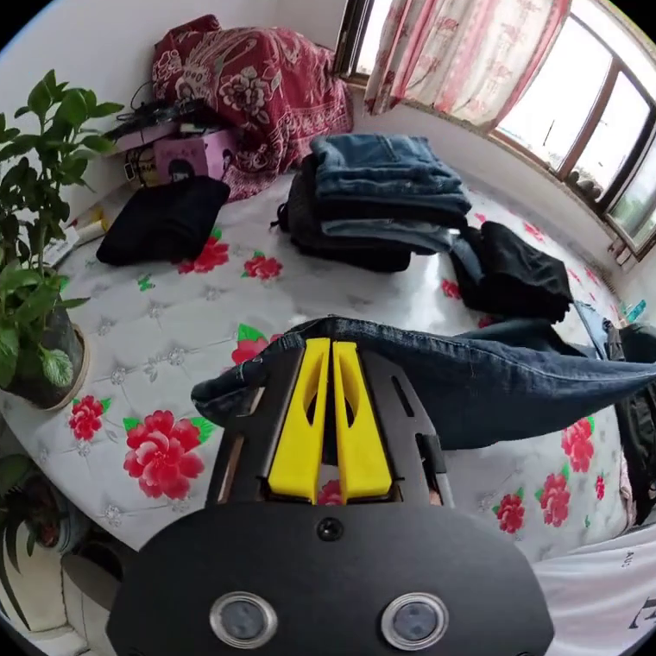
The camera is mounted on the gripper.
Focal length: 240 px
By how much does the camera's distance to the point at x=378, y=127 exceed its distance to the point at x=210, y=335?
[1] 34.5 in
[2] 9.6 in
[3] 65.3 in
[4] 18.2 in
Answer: [1] 34.5 in
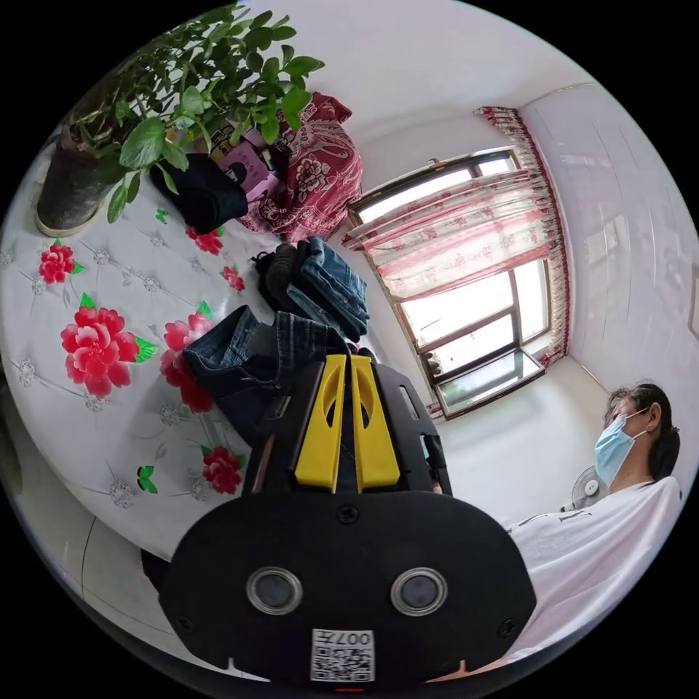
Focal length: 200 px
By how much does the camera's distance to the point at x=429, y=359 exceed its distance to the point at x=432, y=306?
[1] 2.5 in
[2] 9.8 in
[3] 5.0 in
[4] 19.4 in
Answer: [4] 19.4 in
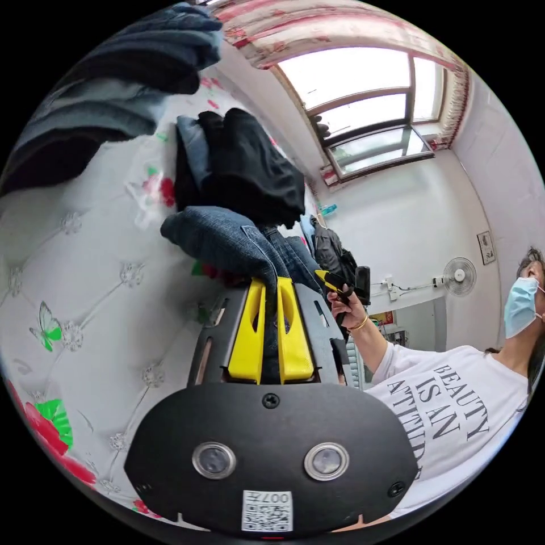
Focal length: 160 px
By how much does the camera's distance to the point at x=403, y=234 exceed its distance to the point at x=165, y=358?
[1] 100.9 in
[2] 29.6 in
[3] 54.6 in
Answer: [3] 54.6 in
